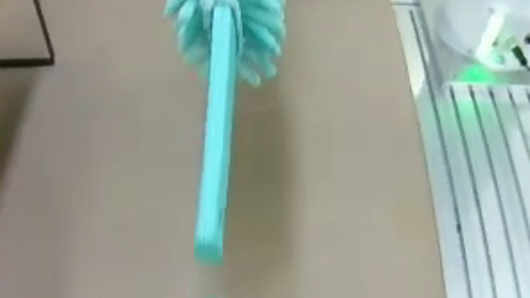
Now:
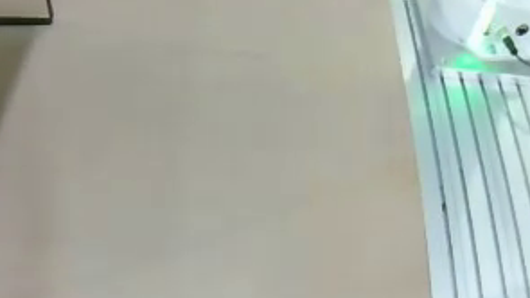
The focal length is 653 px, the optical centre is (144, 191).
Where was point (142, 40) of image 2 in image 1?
[146, 78]
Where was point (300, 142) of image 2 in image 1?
[311, 181]
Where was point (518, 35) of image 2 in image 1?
[527, 43]
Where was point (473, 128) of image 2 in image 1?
[485, 143]
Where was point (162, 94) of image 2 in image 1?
[169, 135]
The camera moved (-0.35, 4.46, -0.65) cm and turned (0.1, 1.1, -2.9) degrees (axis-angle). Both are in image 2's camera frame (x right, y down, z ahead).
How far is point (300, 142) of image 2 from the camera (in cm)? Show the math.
Match in image 1: (311, 181)
Lens distortion: small
With the camera's turn undone = (311, 181) rotated by (-0.1, -1.1, 2.9) degrees = (298, 190)
Parallax in y = 190 - 142 = 48 px
Pixels from centre = 190 - 191 = -1 px
Depth = (focal length * move down - pixels from centre * move ahead) / parallax = (653 * 4.46 - (-1) * (-0.65)) / 48 = (2912.38 - 0.65) / 48 = 2911.73 / 48 = 60.7 cm
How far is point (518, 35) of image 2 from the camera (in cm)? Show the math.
Match in image 1: (527, 43)
Lens distortion: too large to triangulate
Depth by eye ~ 81.9 cm
